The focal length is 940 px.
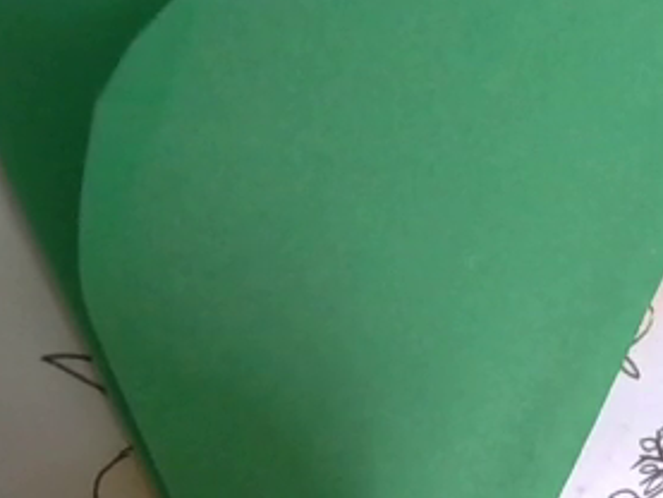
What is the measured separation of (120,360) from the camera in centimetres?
6.9

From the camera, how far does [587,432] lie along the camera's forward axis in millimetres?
95

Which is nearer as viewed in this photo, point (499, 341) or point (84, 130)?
point (84, 130)

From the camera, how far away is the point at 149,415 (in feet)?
0.231

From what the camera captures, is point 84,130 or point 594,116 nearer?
point 84,130

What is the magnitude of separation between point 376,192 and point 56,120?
2.5cm

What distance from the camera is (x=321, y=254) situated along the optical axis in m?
0.074

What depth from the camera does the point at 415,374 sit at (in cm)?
8.1

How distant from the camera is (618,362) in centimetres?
9.5

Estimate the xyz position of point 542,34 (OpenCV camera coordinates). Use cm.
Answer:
(1.8, -1.8, 7.9)

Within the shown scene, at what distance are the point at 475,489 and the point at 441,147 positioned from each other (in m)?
0.033

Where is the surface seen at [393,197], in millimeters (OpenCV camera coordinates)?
(5, -4, 76)

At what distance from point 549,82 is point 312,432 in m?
0.036

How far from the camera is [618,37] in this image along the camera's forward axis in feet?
0.273

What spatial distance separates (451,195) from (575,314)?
20mm

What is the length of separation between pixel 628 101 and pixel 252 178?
0.037m

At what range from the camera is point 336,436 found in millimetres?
78

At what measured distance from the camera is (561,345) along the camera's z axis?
89 millimetres

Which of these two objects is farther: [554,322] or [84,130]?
[554,322]

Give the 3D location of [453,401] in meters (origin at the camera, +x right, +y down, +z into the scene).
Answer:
(0.011, 0.014, 0.084)

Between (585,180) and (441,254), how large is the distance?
17mm
